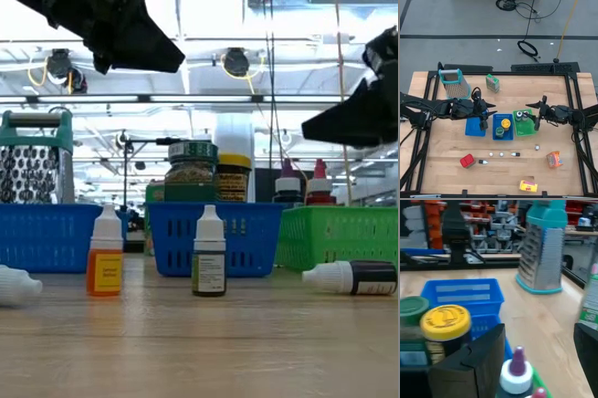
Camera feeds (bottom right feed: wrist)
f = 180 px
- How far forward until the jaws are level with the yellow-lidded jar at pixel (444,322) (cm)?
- About 6.8 cm along the axis.
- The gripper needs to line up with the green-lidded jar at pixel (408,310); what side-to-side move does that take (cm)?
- It comes to 13.8 cm to the left.
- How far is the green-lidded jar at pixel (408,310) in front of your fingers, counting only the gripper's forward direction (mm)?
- Roughly 84 mm ahead of the tips.
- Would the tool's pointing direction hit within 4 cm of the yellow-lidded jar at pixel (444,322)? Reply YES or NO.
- NO
